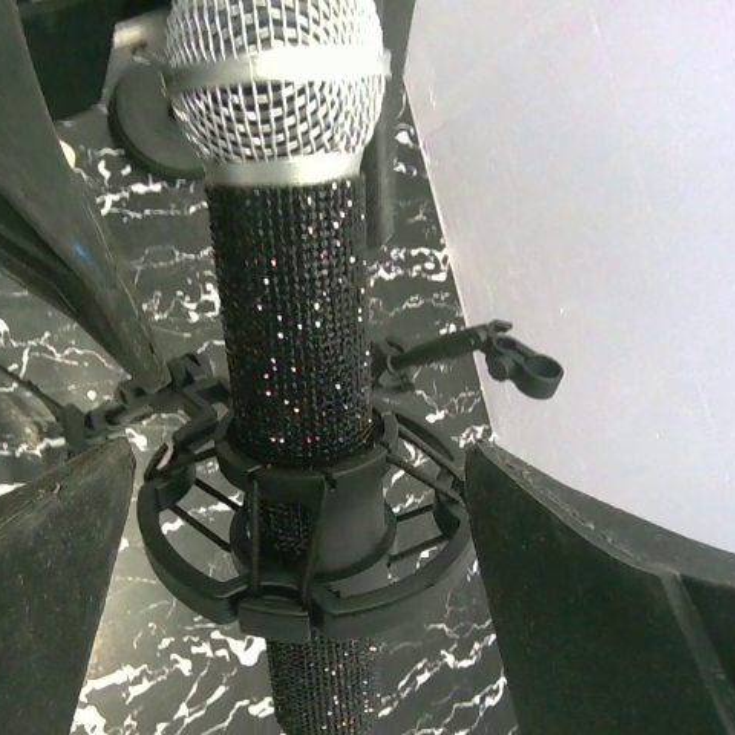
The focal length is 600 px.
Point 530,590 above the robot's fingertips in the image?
No.
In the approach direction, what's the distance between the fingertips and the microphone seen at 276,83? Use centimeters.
That'd be 4.3 centimeters.
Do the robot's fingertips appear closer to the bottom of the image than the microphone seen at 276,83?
Yes.
